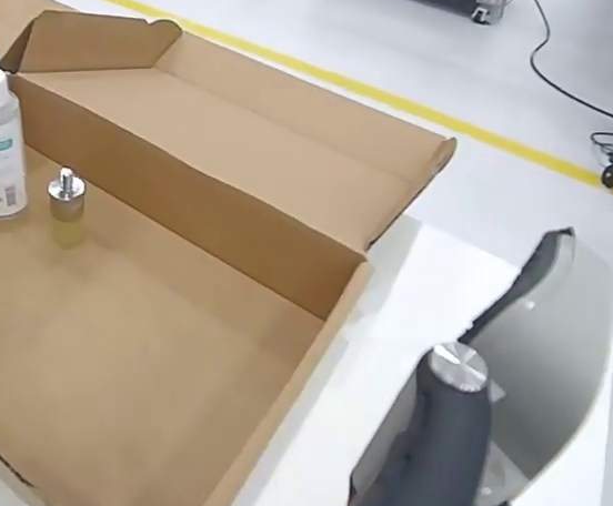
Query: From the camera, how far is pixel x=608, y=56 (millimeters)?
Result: 2855
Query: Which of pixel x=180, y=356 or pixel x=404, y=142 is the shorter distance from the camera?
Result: pixel x=180, y=356
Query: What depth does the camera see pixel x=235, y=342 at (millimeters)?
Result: 358
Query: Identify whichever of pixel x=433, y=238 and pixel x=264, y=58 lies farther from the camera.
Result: pixel x=264, y=58
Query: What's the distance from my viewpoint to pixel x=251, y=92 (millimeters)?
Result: 565
